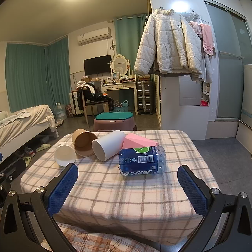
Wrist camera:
The actual length of the blue bottle @ (141, 160) is close to 11.1 cm.
A gripper closing on the blue bottle @ (141, 160) needs an opening of about 6.6 cm.
Of the two, the pink box @ (137, 142) and the blue bottle @ (141, 160), the one nearest the camera is the blue bottle.
